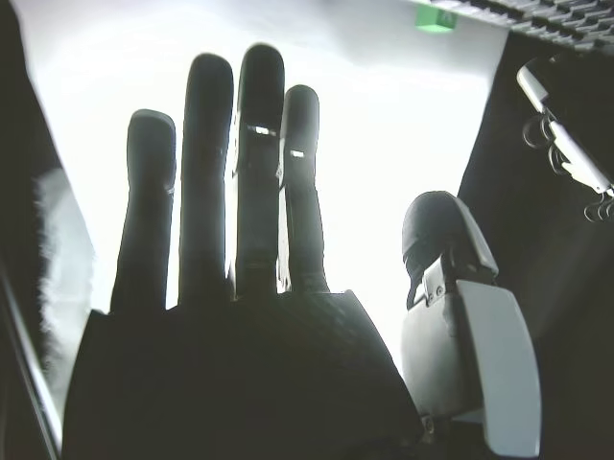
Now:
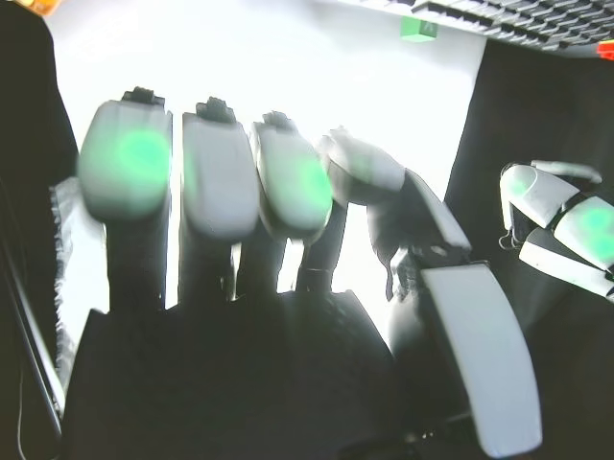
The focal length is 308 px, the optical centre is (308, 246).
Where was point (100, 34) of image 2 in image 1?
[78, 21]
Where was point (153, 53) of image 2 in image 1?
[137, 43]
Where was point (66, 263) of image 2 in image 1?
[51, 266]
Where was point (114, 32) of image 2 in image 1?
[94, 19]
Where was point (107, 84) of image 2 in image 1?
[88, 78]
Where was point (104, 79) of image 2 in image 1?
[83, 72]
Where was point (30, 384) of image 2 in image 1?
[15, 390]
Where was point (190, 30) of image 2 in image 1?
[179, 18]
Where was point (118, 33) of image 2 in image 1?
[98, 20]
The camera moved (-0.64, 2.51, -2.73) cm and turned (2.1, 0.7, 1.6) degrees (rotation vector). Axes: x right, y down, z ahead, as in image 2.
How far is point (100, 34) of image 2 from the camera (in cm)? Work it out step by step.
Same point in image 1: (78, 21)
Lens distortion: too large to triangulate
Depth ~ 27.6 cm
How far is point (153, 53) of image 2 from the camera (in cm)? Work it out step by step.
Same point in image 1: (137, 43)
Lens distortion: too large to triangulate
Depth ~ 29.7 cm
